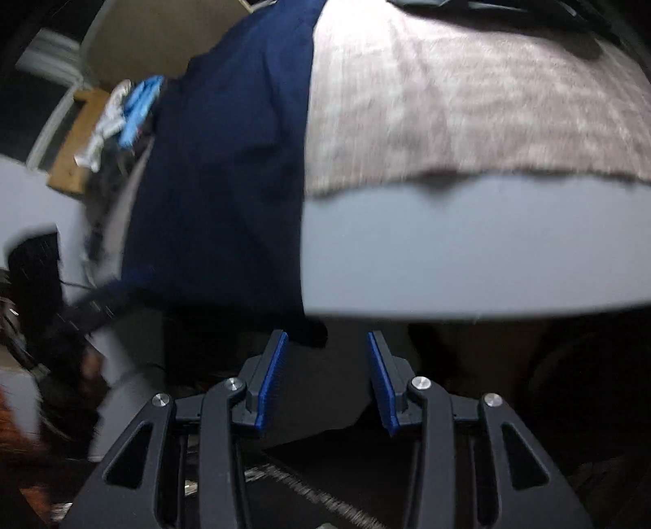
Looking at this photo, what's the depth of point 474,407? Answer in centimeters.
6.5 centimeters.

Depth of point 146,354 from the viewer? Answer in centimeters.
73.8 centimeters.

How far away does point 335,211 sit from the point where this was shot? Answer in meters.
0.172 meters.

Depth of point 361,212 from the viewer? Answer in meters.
0.163 meters.

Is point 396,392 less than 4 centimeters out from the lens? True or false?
False.

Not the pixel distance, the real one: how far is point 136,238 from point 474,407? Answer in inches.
16.9 inches.

